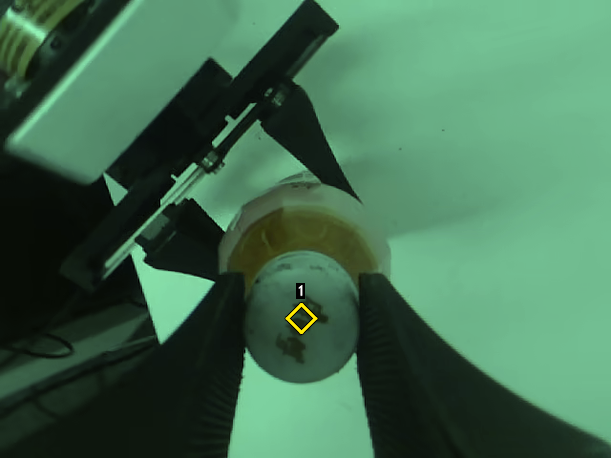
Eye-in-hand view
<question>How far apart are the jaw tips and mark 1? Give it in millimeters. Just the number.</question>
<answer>22</answer>
